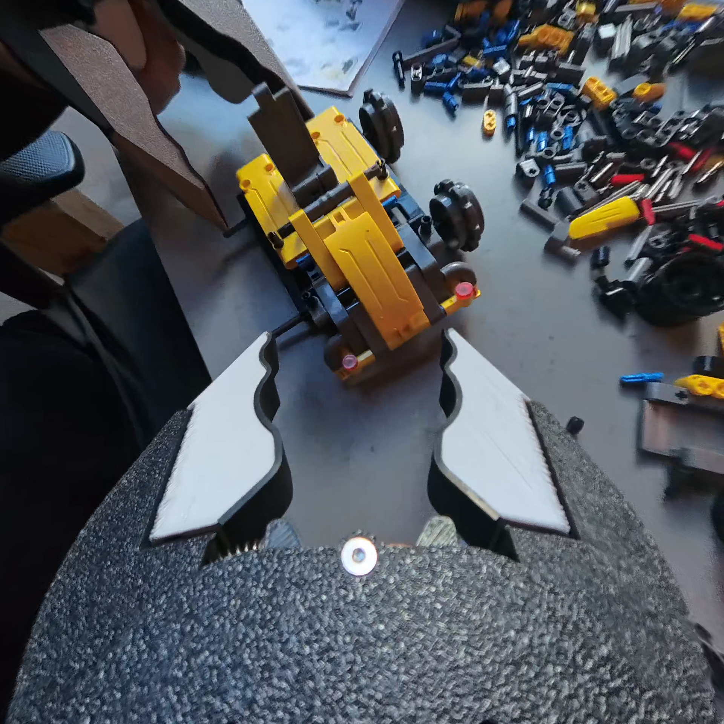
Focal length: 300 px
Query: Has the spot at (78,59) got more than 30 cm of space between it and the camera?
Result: no
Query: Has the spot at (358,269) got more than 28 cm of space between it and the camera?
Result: no
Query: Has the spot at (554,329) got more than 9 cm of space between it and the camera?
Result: yes
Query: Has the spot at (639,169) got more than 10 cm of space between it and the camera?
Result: yes
